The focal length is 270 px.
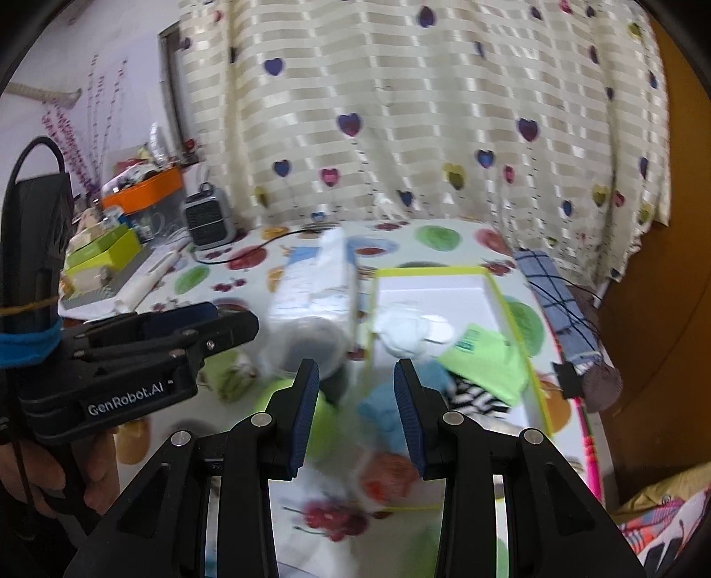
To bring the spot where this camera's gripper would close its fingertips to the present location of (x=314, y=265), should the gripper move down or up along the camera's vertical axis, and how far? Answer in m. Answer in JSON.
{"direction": "up", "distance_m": 0.073}

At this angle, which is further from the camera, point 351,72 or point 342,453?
point 351,72

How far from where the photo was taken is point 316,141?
0.586 m

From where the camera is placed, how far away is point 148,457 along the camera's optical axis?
0.629 ft

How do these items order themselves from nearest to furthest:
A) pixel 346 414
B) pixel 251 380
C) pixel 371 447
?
pixel 371 447 → pixel 346 414 → pixel 251 380

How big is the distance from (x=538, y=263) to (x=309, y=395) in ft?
2.456

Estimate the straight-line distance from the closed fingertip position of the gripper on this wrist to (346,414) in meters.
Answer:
0.127

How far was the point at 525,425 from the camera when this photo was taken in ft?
0.621

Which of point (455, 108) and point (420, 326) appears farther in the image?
point (455, 108)

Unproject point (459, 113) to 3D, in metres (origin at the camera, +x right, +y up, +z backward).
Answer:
(0.240, 0.420, -0.482)

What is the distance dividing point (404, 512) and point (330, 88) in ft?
2.461

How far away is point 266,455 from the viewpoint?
6.4cm

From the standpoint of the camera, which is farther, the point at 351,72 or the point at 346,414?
the point at 351,72

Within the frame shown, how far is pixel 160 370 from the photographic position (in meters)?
0.083

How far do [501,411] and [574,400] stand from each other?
0.102m

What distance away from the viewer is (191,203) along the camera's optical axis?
499mm

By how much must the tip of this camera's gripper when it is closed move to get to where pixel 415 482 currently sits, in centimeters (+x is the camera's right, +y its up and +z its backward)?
(4.1, -8.7, -2.1)

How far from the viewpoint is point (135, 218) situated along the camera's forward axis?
0.623 meters

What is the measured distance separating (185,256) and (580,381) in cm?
76.9

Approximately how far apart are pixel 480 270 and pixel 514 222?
0.444 m

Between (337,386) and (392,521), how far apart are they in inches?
5.15

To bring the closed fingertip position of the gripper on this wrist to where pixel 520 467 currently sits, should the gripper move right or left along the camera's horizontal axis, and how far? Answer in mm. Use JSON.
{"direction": "right", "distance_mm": 45}

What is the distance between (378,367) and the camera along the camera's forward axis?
0.272m

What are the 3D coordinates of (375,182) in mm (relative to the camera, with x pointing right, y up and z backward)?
(56, 298, -657)

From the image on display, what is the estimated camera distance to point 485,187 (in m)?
0.574

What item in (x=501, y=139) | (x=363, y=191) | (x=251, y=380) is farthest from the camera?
(x=363, y=191)

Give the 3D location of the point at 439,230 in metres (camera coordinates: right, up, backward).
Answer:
(0.165, 0.131, -0.498)
